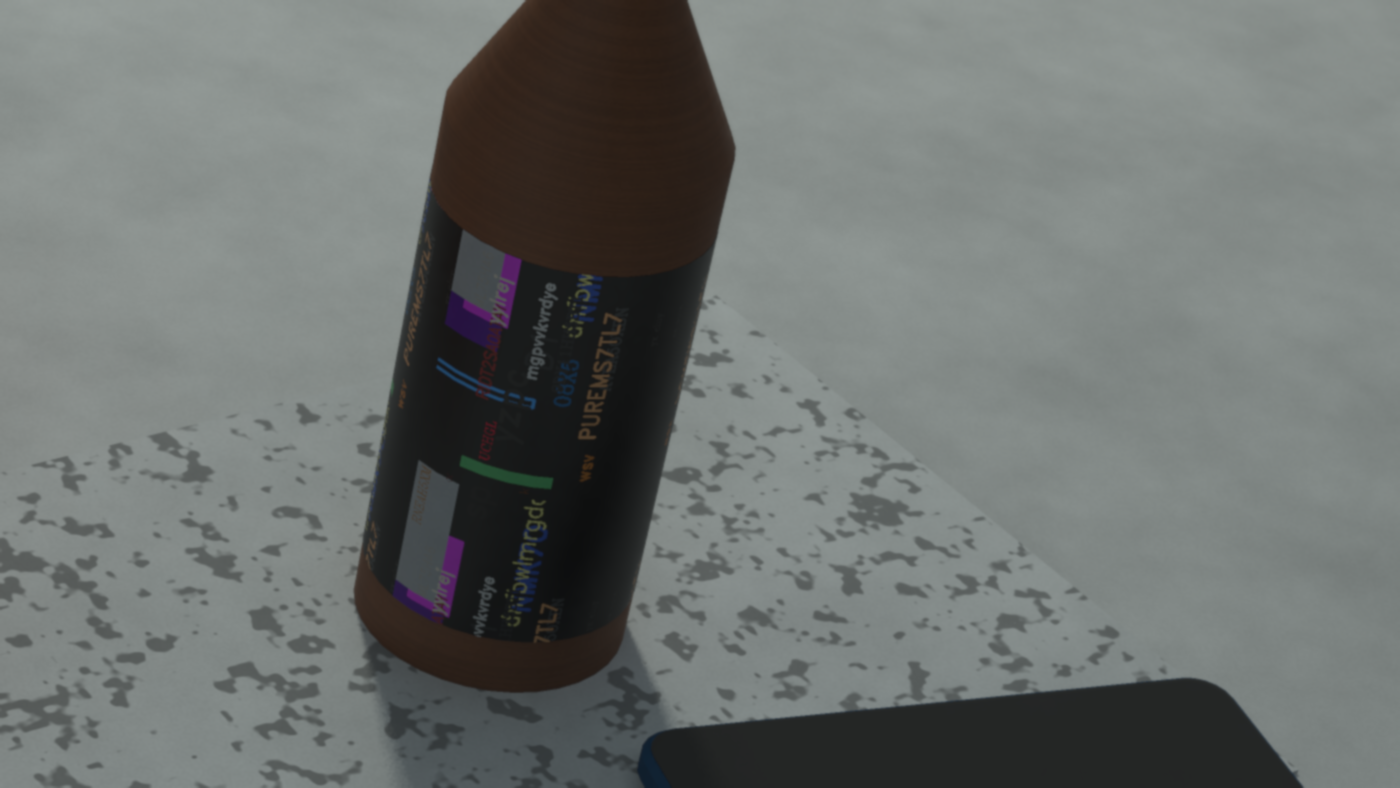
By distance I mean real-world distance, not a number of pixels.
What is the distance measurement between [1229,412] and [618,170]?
0.31m

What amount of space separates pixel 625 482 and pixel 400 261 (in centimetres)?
20.0

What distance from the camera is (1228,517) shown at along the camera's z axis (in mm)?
1025

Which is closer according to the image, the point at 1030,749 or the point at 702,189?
the point at 702,189

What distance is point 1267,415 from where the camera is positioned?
1.08 m

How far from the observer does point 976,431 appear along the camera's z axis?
1.04 metres

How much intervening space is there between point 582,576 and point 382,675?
0.05m

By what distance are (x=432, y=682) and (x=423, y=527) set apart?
0.04 meters

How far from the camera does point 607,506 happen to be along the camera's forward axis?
0.87 m

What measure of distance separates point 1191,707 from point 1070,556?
0.08 m

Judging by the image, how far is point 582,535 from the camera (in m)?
0.87

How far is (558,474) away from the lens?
861 mm

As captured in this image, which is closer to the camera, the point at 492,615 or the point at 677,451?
the point at 492,615

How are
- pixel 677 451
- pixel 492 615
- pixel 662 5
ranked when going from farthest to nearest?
pixel 677 451 → pixel 492 615 → pixel 662 5

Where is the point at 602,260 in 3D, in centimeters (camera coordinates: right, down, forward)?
(-2.1, -2.9, 83.1)

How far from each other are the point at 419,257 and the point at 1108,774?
0.20 metres

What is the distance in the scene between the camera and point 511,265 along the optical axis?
0.83 meters

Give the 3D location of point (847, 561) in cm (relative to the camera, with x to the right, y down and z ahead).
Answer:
(3.8, 4.3, 96.9)

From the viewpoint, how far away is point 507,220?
0.83m

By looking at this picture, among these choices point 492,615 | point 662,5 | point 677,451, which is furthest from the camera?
point 677,451

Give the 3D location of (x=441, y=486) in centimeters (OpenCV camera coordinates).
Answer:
(-5.9, 2.1, 86.9)

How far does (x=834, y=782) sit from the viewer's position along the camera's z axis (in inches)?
34.48

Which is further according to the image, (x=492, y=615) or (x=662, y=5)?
(x=492, y=615)
